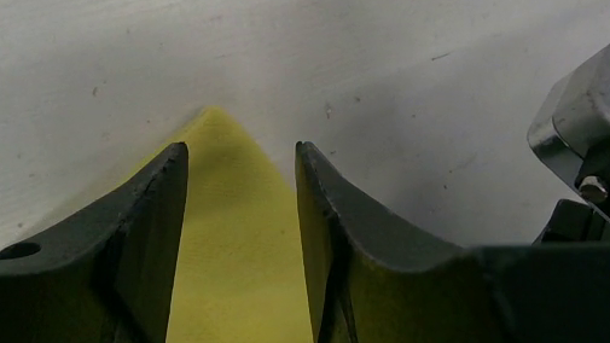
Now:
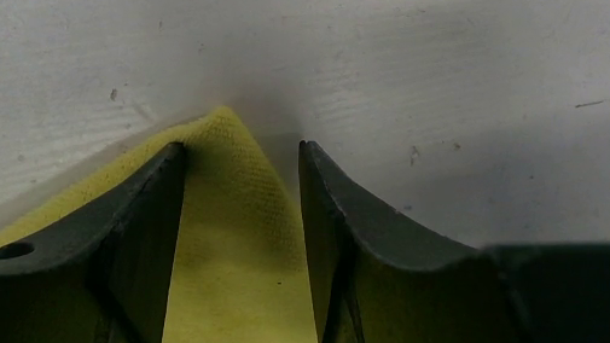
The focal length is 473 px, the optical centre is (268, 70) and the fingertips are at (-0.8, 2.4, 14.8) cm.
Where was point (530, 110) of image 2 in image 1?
[402, 66]
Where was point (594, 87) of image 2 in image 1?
[441, 44]
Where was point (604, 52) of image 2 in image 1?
[442, 19]
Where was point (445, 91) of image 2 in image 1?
[341, 59]
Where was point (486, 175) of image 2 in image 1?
[382, 119]
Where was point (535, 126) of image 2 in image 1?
[408, 77]
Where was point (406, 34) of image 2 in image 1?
[307, 20]
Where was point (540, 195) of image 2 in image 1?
[422, 129]
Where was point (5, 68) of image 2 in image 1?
[4, 80]
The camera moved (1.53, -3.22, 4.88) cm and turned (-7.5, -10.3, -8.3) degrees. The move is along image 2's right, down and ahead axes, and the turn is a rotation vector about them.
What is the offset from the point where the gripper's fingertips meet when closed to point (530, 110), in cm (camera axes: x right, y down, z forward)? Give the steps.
Same point in image 1: (402, 66)
Lens distortion: small
With the camera's turn undone = (402, 66) rotated by (7.5, 10.3, 8.3) degrees = (505, 29)
Shift in y = 29 - 110 = -81 px
Pixels from centre = 29 - 70 = -41 px
Depth = (focal length * move down - pixels from centre * move ahead) / shift = (473 * (-3.22) - (-41) * 4.88) / (-81) = (-1523.06 - (-200.08)) / (-81) = -1322.98 / (-81) = 16.3 cm
Right of the camera = (x - centre x) * depth / focal length = (530 - 268) * 16.3 / 473 = 9.0 cm
Down from the camera = (y - centre y) * depth / focal length = (110 - 70) * 16.3 / 473 = 1.4 cm
From the fingertips = (right, down, depth) - fingertips = (9.0, 1.4, 16.3) - (-0.8, 2.4, 14.8) = (9.8, -1.0, 1.5) cm
Between the fingers? no
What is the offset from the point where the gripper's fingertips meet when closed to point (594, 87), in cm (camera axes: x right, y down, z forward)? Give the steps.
Same point in image 1: (441, 44)
Lens distortion: small
With the camera's turn undone = (441, 44) rotated by (7.5, 10.3, 8.3) degrees = (555, 11)
Shift in y = 11 - 87 = -76 px
Pixels from centre = 11 - 70 = -59 px
Depth = (focal length * move down - pixels from centre * move ahead) / shift = (473 * (-3.22) - (-59) * 4.88) / (-76) = (-1523.06 - (-287.92)) / (-76) = -1235.14 / (-76) = 16.3 cm
Right of the camera = (x - centre x) * depth / focal length = (594 - 268) * 16.3 / 473 = 11.2 cm
Down from the camera = (y - centre y) * depth / focal length = (87 - 70) * 16.3 / 473 = 0.6 cm
From the fingertips = (right, down, depth) - fingertips = (11.2, 0.6, 16.3) - (-0.8, 2.4, 14.8) = (12.0, -1.8, 1.5) cm
Between the fingers? no
